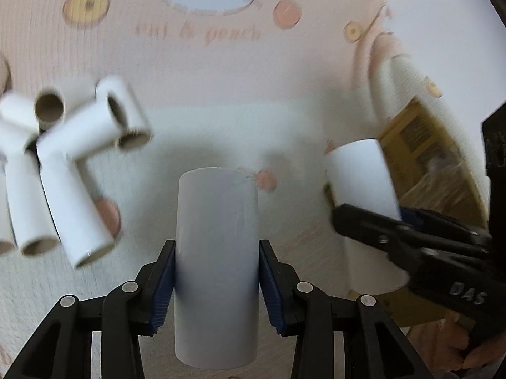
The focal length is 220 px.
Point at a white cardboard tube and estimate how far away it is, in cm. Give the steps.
Position in the image: (217, 207)
Edges: (175, 268), (258, 268)
Size in the image = 258 - 175 = 83 px
Physical size ~ 4.0 cm
Depth = focal length * physical size / size in the image = 220 * 4.0 / 83 = 10.6 cm
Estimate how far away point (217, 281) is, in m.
0.092
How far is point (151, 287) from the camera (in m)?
0.078
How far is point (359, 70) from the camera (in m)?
0.383
